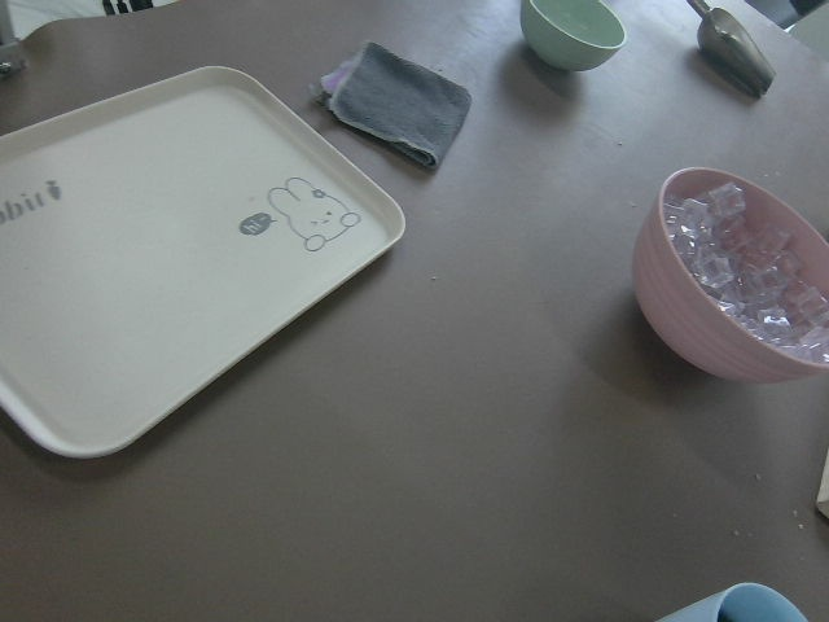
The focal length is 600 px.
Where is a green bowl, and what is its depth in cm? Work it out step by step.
Pixel: (571, 20)
Edges: (525, 35), (626, 35)
Span in pixels = 626 - 525 = 101 px
Real span ≈ 11.0 cm
Depth = focal length * real span / span in pixels = 600 * 11.0 / 101 = 65.3 cm
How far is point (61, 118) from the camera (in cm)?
42.3
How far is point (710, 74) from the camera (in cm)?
69.8
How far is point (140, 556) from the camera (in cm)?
31.1
